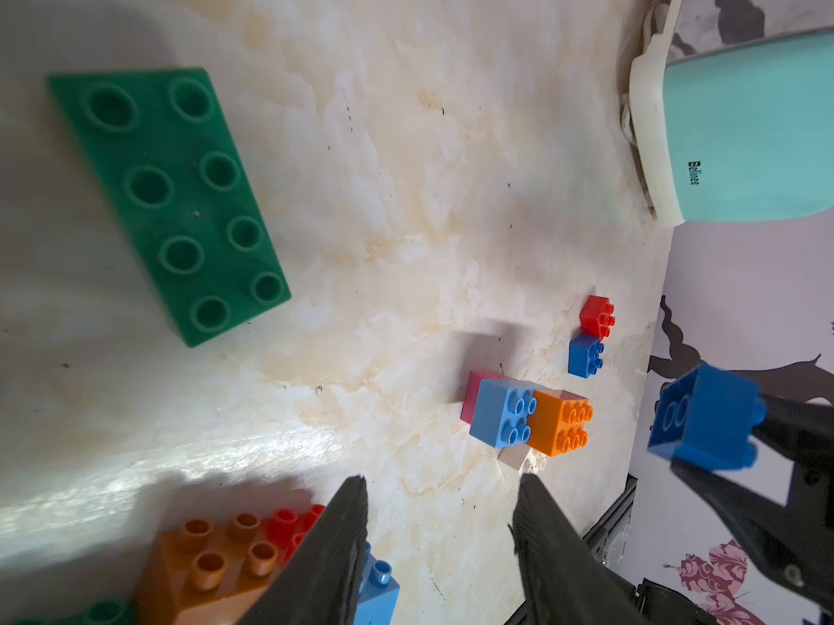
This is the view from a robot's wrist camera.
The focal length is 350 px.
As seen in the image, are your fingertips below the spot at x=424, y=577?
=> Nope
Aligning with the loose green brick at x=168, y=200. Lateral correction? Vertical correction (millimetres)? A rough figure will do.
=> Left 64 mm, up 70 mm
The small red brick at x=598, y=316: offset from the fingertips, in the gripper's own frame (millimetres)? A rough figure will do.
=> Right 159 mm, down 82 mm, forward 239 mm
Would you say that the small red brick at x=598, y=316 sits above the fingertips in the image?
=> Yep
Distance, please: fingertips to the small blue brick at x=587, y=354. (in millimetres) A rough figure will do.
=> Approx. 281 mm
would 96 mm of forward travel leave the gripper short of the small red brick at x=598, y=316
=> Yep
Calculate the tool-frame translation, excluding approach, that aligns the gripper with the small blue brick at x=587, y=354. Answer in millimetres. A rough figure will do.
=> Right 144 mm, down 108 mm
